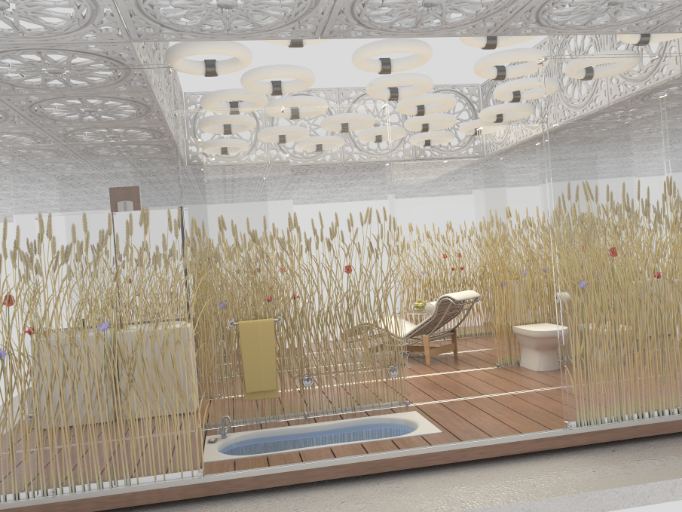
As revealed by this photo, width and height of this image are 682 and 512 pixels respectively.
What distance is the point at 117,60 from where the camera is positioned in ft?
15.3

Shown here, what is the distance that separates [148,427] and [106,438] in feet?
0.84

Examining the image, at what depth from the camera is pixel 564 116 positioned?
4.64 m

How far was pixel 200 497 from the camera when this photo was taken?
4353 millimetres

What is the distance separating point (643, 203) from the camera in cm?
473

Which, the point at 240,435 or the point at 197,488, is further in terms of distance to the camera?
the point at 240,435

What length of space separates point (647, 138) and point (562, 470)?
7.85 ft

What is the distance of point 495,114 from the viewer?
858 centimetres

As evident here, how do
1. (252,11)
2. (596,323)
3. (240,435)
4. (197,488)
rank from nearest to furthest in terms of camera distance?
(252,11) → (197,488) → (596,323) → (240,435)

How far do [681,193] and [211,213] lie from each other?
3.58 metres

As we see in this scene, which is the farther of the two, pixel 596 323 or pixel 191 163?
pixel 191 163

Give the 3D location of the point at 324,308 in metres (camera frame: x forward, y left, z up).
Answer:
(5.61, 0.14, -0.44)

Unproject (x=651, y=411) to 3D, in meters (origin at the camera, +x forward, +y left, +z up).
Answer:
(4.72, -2.21, -1.10)

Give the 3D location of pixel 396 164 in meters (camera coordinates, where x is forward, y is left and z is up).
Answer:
(9.58, -0.79, 1.31)

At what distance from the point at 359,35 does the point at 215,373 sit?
2.86 meters

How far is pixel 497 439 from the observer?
14.9 ft

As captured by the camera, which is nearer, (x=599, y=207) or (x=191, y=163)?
(x=599, y=207)

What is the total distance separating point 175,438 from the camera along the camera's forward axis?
4.18m

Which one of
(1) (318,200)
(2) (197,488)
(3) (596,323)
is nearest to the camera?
(2) (197,488)

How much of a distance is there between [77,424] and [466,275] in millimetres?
6652

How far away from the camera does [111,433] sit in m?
4.12

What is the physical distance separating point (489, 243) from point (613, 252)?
2506 millimetres

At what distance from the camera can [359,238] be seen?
5.66m
